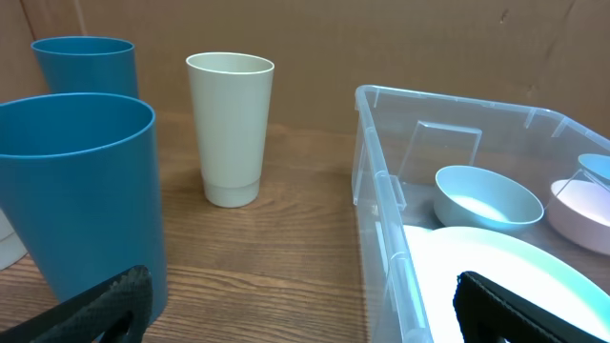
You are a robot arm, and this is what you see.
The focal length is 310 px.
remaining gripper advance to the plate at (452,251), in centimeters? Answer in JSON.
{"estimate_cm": 17.9}

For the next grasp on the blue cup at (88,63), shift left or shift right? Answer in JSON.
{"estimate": "left"}

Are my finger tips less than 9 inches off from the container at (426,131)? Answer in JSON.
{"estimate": false}

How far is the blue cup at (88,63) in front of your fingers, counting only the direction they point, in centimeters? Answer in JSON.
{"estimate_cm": 23.5}

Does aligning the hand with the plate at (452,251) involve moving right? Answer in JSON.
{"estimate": true}

